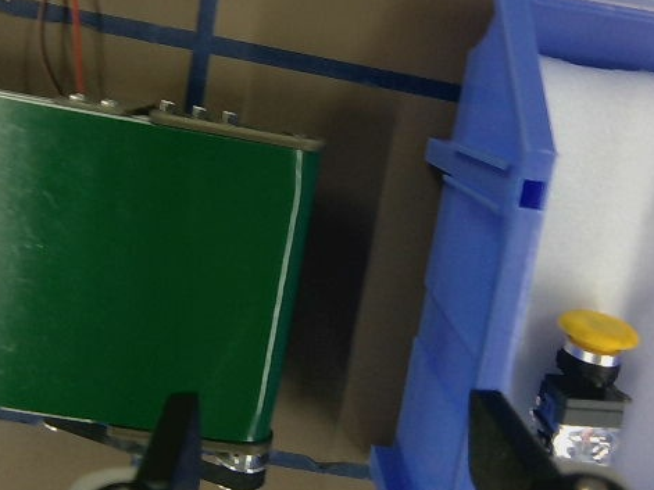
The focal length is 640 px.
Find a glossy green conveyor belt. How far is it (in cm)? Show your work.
Pixel: (52, 258)
Endpoints: (27, 410), (79, 110)
Size in the image = √((79 − 27)² + (410 − 110)²) = 304 px
Physical size ≈ 14.5 cm
Distance = focal length × physical size / size in the image = 640 × 14.5 / 304 = 30.5 cm
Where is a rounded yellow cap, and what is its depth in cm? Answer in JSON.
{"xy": [601, 333], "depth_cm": 33.3}
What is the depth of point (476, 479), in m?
0.145
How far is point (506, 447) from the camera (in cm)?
12.5
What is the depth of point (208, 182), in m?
0.291
